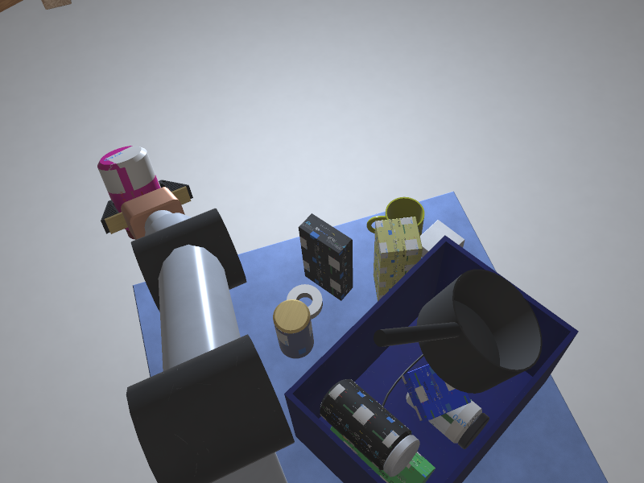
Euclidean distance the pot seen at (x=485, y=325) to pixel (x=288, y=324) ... 33.5 cm
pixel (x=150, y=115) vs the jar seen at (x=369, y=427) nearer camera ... the jar seen at (x=369, y=427)
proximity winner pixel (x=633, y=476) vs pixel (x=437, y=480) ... pixel (x=437, y=480)
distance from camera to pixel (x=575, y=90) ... 258.9 cm
